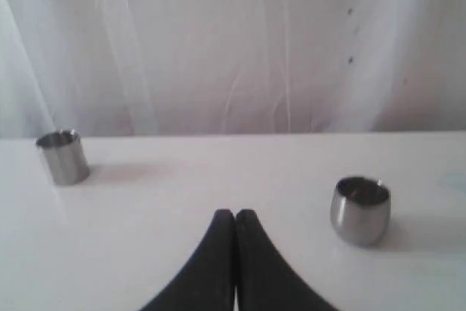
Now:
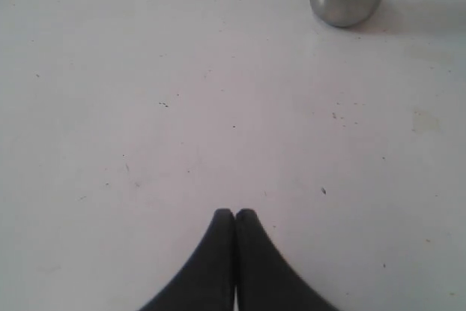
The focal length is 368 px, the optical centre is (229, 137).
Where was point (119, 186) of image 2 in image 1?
out of view
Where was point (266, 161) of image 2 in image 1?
out of view
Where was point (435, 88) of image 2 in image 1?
[442, 308]
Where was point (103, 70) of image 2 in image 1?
hidden
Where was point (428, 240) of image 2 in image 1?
out of view
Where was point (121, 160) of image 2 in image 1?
out of view
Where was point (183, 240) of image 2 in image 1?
out of view
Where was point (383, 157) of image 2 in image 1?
out of view
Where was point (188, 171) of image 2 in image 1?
out of view
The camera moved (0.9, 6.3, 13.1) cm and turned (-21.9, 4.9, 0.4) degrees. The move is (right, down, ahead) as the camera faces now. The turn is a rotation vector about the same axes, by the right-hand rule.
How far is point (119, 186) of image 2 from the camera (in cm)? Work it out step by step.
In image 1: out of view, so can't triangulate
Depth by eye ≈ 26.8 cm
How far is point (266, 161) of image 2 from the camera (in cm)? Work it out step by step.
In image 1: out of view, so can't triangulate
Depth by eye ≈ 28.5 cm
